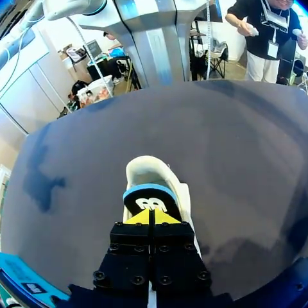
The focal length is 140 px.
| the shoe near [156, 177] distance to camera | 14.2 cm |
| direct distance the shoe near [156, 177]–point [82, 254] | 24.3 cm |
| distance camera to point [171, 74] | 65.6 cm |
| point [54, 190] depth estimate | 29.7 cm |
